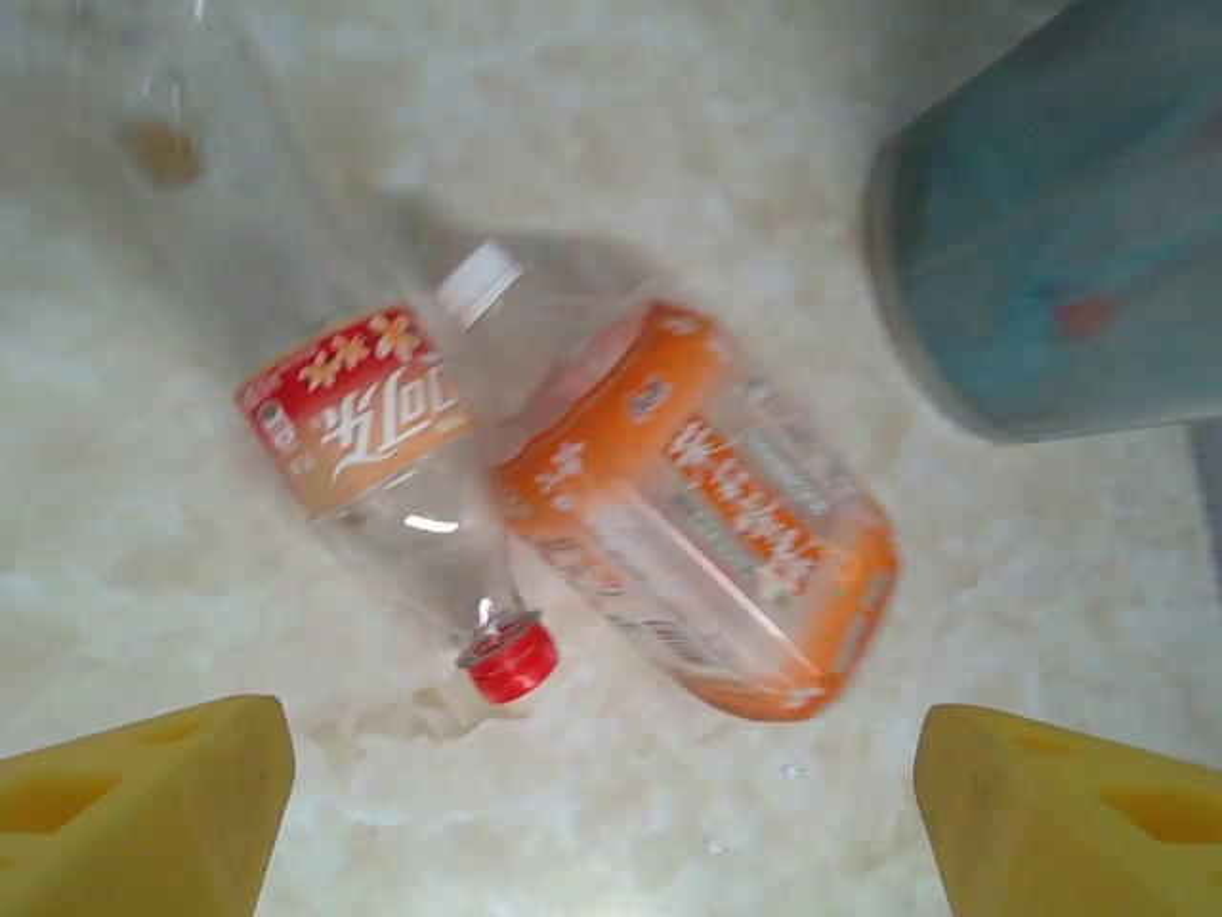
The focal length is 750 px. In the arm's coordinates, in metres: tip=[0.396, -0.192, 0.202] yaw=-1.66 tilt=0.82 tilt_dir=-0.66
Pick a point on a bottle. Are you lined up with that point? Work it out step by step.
Bottle: at (350, 396)
Spot straight below the gripper: (320, 663)
Gap right in the picture: about -0.009 m (measured in the arm's xy plane; from this camera angle, the point appears right of the landing spot)
Gap up in the picture: about 0.077 m
Picture right, in the arm's axes = (cos(yaw), sin(yaw)) = (cos(-1.66), sin(-1.66)) = (-0.089, -0.996)
Picture up, in the arm's axes = (-sin(yaw), cos(yaw)) = (0.996, -0.089)
Move = gap right * picture right + gap up * picture up = -0.009 * (-0.089, -0.996) + 0.077 * (0.996, -0.089) = (0.077, 0.002) m
New position = tip + move = (0.396, -0.192) + (0.077, 0.002) = (0.473, -0.190) m
Length of the move = sqrt(0.077^2 + 0.002^2) = 0.077 m
Lined up (within 0.02 m)? 0.077 >= 0.02, so no
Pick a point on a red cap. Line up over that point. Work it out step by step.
Red cap: at (516, 663)
Spot straight below the gripper: (320, 663)
Gap right in the picture: about 0.052 m
Gap up in the picture: about 0.002 m
Picture right, in the arm's axes = (cos(yaw), sin(yaw)) = (cos(-1.66), sin(-1.66)) = (-0.089, -0.996)
Picture up, in the arm's axes = (-sin(yaw), cos(yaw)) = (0.996, -0.089)
Move = gap right * picture right + gap up * picture up = 0.052 * (-0.089, -0.996) + 0.002 * (0.996, -0.089) = (-0.003, -0.052) m
New position = tip + move = (0.396, -0.192) + (-0.003, -0.052) = (0.393, -0.244) m
Length of the move = sqrt((-0.003)^2 + (-0.052)^2) = 0.052 m
Lined up before moving (within 0.02 m)? 0.052 >= 0.02, so no
